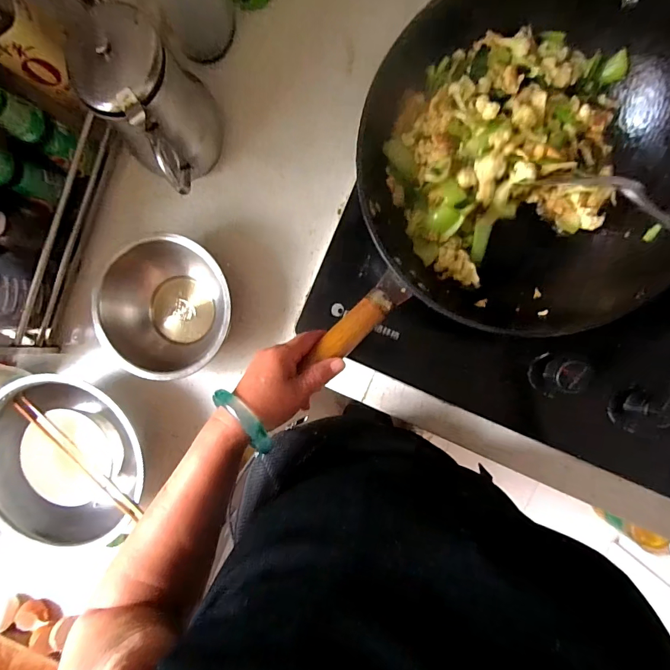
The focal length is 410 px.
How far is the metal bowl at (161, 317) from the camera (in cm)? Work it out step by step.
Endpoints: (161, 235), (161, 381)
Actual span ≈ 19.0 cm
Span in pixels = 381 − 235 = 146 px
Depth = focal length × actual span / span in pixels = 410 × 19.0 / 146 = 53.4 cm
